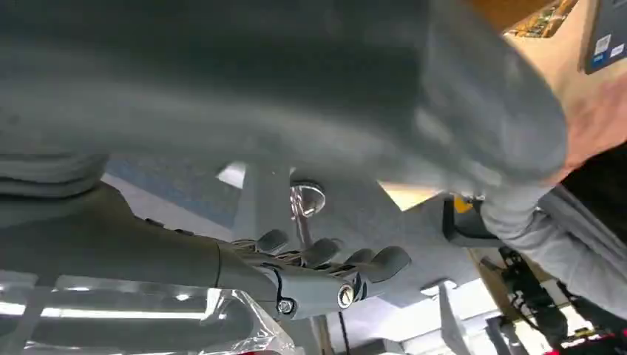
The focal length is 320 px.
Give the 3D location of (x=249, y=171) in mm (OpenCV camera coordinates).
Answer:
(-272, -33, 1355)

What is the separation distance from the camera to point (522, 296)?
1585 millimetres

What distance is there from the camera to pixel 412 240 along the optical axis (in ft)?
7.966

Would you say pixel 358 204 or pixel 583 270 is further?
pixel 358 204

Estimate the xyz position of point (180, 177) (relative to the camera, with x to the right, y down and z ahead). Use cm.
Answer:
(-61.0, -1.2, 145.3)

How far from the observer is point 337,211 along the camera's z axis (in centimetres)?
192.1

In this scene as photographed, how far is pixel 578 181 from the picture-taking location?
56.8 cm

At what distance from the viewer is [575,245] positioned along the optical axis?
565mm

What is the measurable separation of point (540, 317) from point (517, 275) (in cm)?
21.0

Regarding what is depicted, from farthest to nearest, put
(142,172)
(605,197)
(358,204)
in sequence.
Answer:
(358,204) > (142,172) > (605,197)

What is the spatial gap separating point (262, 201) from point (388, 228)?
1202mm

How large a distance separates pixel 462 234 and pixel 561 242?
1.269 feet

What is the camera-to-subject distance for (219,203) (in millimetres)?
1652

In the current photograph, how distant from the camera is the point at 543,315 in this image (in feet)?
4.895

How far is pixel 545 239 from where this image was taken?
0.588 m

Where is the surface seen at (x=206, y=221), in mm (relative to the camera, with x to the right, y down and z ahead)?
(-587, 229, 1748)

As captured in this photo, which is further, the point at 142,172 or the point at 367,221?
the point at 367,221

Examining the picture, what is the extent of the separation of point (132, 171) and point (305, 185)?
79.3cm

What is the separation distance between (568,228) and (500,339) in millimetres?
1441

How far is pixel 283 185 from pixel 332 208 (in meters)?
0.524

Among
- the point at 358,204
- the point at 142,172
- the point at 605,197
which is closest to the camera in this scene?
the point at 605,197

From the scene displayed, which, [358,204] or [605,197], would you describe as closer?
[605,197]

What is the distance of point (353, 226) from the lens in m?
2.091
